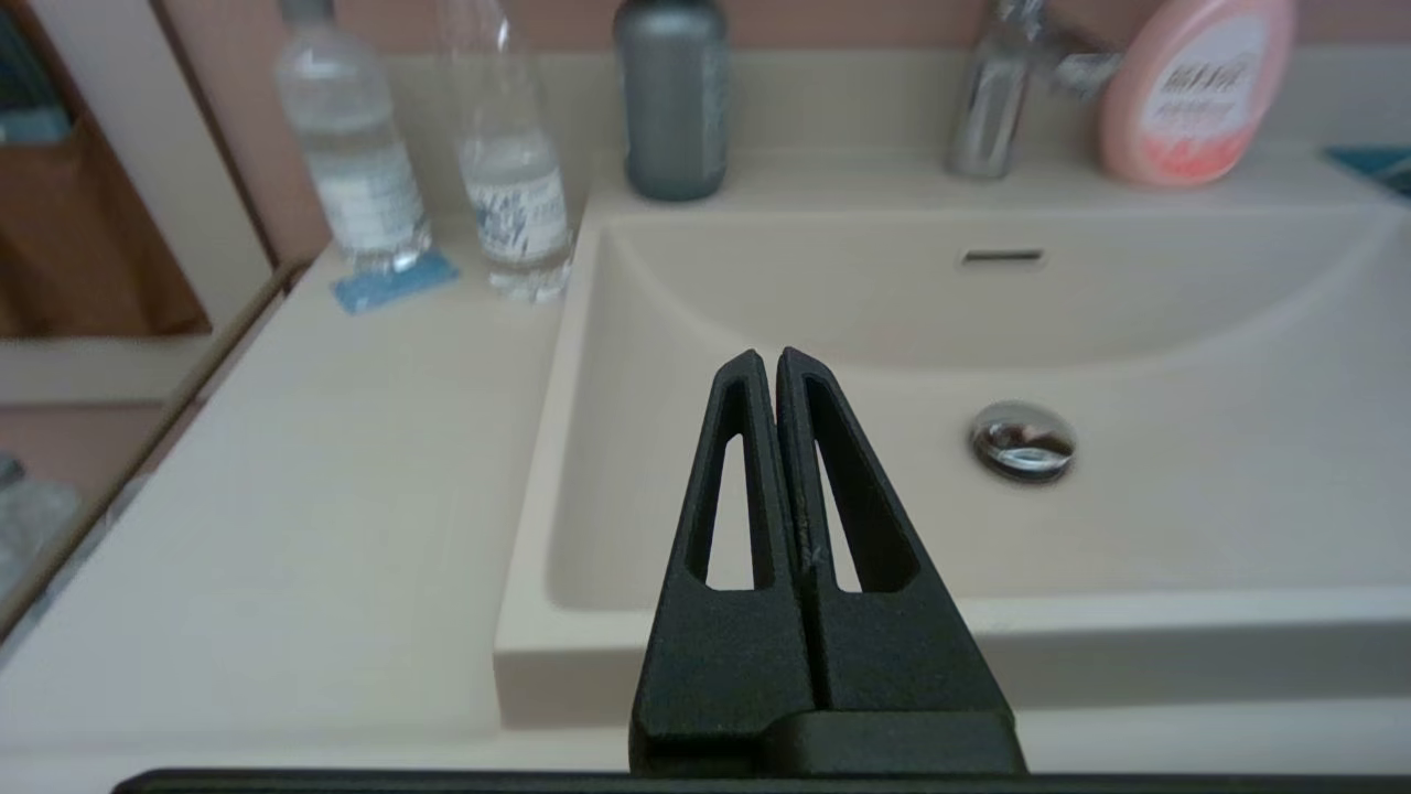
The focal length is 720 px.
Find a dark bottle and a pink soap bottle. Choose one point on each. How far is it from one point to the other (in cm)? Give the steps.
Dark bottle: at (668, 51), depth ≈ 44.3 cm
Pink soap bottle: at (1197, 81), depth ≈ 47.3 cm
Difference in the image plane ≈ 35.2 cm
Depth difference = 47.3 - 44.3 = 3.0 cm
Straight-line distance = √(difference in the image plane² + depth difference²) = √(35.2² + 3.0²) = 35.3 cm
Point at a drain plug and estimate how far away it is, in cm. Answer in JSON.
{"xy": [1021, 437], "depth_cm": 47.9}
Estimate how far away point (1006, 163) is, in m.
0.53
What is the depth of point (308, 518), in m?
0.36
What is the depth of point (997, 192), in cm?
52.0
